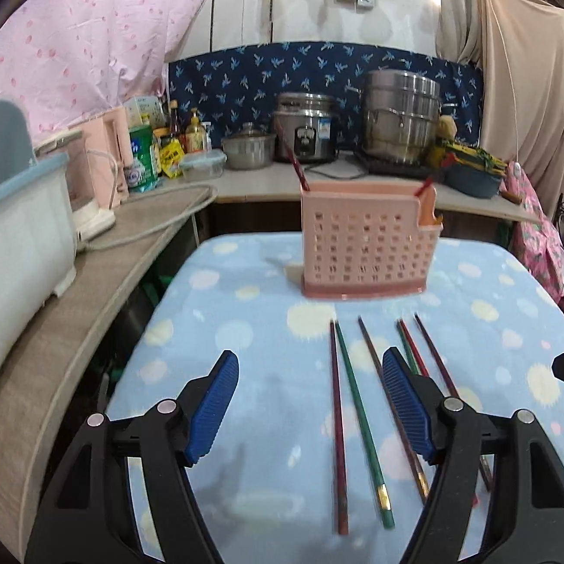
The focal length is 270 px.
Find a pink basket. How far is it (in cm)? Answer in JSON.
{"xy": [369, 251], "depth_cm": 32.2}
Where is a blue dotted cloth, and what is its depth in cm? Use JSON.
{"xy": [238, 312], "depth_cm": 33.6}
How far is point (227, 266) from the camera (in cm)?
42.3
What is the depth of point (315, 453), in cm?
19.5
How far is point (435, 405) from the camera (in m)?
0.074
